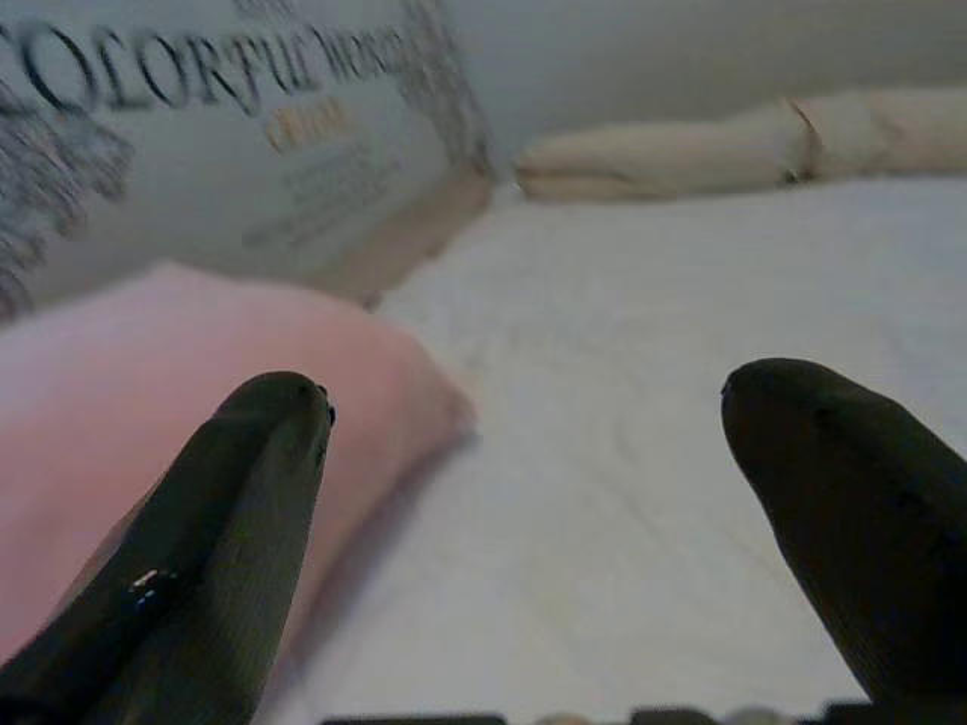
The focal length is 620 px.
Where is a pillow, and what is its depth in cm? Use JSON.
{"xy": [753, 150], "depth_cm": 101.4}
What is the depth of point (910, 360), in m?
0.490
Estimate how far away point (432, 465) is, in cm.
43.5
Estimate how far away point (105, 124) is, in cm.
46.8
